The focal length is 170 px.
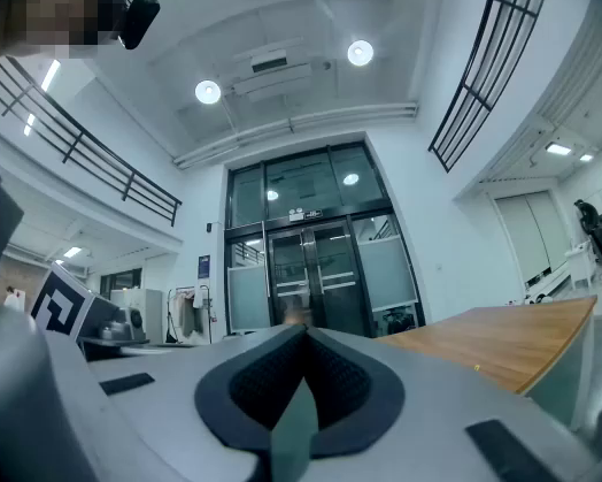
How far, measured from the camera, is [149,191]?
2.886m

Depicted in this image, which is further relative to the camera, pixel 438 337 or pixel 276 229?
pixel 276 229

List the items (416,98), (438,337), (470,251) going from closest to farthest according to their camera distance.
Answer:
(438,337)
(470,251)
(416,98)

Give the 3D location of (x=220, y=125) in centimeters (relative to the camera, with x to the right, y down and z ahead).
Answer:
(-211.1, -295.4, 380.5)

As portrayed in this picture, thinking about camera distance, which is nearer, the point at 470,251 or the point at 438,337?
the point at 438,337

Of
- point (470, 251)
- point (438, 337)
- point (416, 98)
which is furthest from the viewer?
point (416, 98)

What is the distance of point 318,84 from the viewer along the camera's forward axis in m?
3.283

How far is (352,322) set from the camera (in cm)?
263.8

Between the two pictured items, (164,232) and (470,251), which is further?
(164,232)

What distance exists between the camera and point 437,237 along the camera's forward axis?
8.228 ft

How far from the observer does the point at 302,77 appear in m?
2.731

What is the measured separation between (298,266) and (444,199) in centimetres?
303.6

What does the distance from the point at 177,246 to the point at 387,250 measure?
420.4 centimetres

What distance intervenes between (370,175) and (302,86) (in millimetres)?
2393

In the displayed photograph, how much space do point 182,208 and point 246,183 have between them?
5.407 ft

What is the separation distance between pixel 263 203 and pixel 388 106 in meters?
3.604

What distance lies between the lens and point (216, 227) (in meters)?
3.291

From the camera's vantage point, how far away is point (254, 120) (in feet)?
12.735

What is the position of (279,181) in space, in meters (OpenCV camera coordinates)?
(-0.487, -1.354, 3.819)

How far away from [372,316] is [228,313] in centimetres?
258.8

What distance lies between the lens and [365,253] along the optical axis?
2.964 metres

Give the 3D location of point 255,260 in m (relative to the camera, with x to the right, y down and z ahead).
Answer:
(-0.897, 0.385, 3.379)

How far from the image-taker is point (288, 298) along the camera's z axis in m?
2.938
